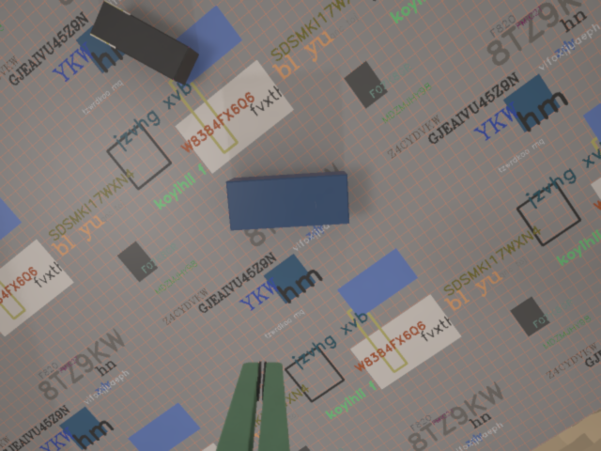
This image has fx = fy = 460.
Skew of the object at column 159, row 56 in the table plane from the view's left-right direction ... 28°
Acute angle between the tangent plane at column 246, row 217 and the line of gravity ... 90°
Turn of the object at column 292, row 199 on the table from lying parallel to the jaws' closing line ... 4°
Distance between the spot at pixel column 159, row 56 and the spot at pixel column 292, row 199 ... 122mm
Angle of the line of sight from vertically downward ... 11°
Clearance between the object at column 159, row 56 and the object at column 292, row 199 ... 71mm
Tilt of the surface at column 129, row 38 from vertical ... 90°
